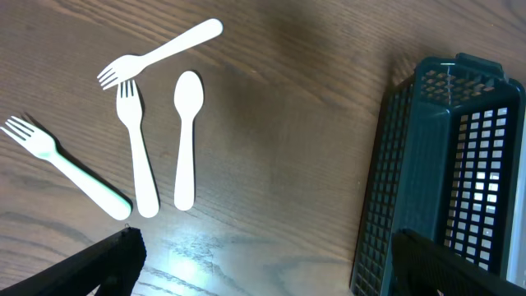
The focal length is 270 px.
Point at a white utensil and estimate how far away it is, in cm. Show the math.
Pixel: (34, 139)
Edges: (8, 119), (129, 214)
Size in the image = √((129 - 8)² + (214 - 119)²) = 154 px
Real size ≈ 17.1 cm
Depth = focal length · real size / size in the image = 270 · 17.1 / 154 = 30.0 cm
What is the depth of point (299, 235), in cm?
32.7
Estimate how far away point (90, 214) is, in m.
0.300
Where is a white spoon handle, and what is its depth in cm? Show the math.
Pixel: (185, 181)
Edges: (184, 120), (184, 210)
Size in the image = 210 - 120 = 90 px
Real size ≈ 10.6 cm
Depth = focal length · real size / size in the image = 270 · 10.6 / 90 = 31.8 cm
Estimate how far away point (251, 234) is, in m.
0.321
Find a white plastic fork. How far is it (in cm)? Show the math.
Pixel: (128, 99)
Edges: (123, 82), (152, 216)
Size in the image = √((152 - 123)² + (216 - 82)²) = 137 px
Real size ≈ 16.1 cm
Depth = focal length · real size / size in the image = 270 · 16.1 / 137 = 31.7 cm
